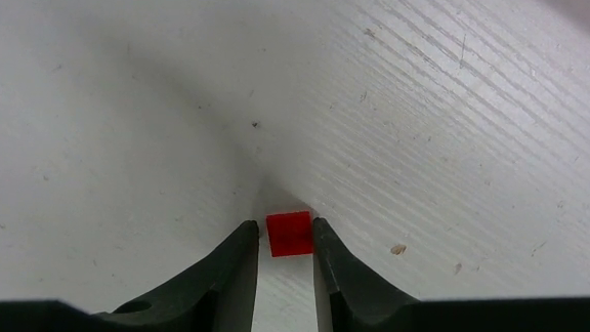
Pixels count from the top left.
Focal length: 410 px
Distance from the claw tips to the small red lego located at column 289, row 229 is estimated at 0.003 m.
